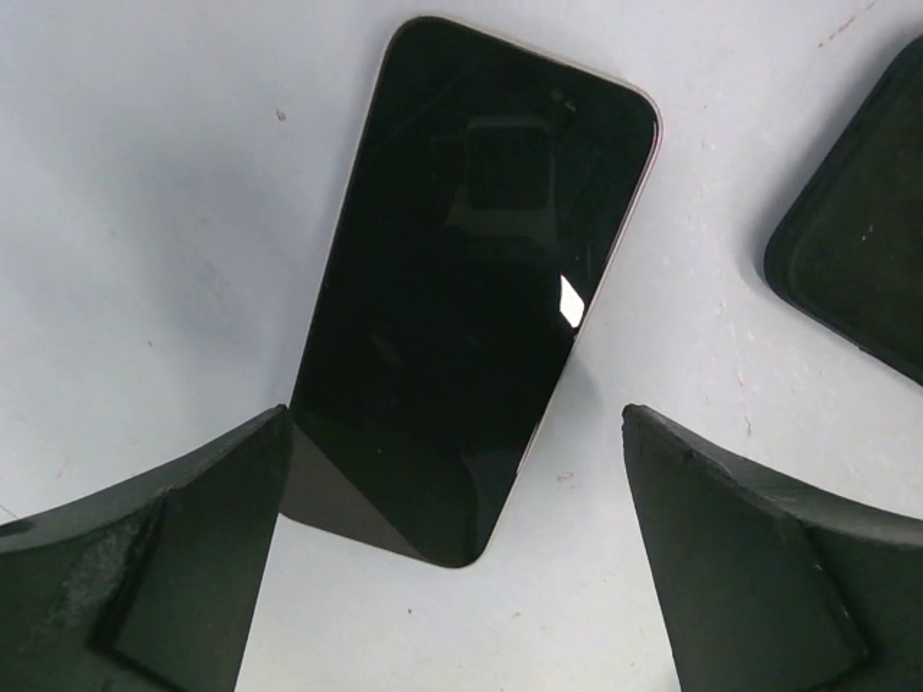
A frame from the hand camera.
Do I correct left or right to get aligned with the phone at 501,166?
Right.
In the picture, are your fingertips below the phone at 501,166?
Yes.
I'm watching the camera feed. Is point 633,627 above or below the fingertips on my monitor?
Below.
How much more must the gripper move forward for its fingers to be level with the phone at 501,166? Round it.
5 cm.
